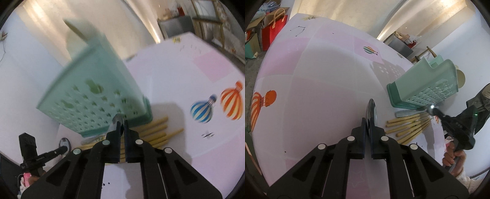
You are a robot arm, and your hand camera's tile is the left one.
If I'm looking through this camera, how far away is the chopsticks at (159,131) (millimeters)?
Around 140 millimeters.
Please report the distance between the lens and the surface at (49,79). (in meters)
Around 1.107 meters.
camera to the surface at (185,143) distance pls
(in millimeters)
Around 105 millimeters.
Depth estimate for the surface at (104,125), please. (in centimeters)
Around 16.7 centimeters.
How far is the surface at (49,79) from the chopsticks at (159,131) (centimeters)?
Around 158.0 centimeters.
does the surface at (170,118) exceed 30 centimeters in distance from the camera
Nope.
